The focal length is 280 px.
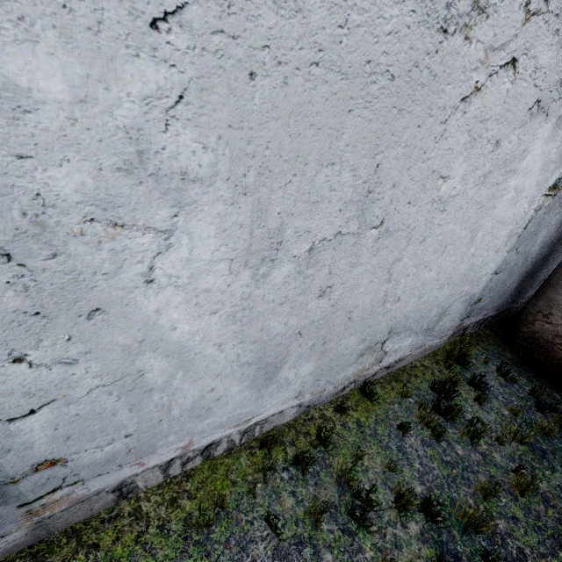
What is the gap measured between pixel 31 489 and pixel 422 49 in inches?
202

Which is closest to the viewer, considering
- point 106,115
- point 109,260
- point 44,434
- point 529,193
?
point 106,115

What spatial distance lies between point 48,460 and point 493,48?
18.1ft

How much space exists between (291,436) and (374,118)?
456 cm

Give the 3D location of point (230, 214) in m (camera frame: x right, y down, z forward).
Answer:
(-0.38, -0.50, 2.13)

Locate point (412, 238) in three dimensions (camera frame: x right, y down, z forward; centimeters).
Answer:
(169, -55, 362)

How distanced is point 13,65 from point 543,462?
812 cm

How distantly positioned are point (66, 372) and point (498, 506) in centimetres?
603

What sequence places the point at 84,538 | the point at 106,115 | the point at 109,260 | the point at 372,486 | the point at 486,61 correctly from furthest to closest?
the point at 372,486 > the point at 84,538 > the point at 486,61 > the point at 109,260 > the point at 106,115

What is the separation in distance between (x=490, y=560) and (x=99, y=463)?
198 inches

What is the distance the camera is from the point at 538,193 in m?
4.91

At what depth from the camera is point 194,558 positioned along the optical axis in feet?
10.6

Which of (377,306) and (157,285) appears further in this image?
(377,306)

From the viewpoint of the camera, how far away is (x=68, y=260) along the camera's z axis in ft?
5.70

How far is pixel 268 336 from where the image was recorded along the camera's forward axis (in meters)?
3.21

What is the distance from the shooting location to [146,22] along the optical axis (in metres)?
1.34

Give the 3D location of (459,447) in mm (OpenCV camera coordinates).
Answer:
(3160, 2942, 4969)

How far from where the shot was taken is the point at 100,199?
1648 mm

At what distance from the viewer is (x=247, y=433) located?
4.29 meters

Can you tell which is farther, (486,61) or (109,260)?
(486,61)

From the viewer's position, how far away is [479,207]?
4.07 meters

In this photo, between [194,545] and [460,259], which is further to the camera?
[460,259]

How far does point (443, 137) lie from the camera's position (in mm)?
2855
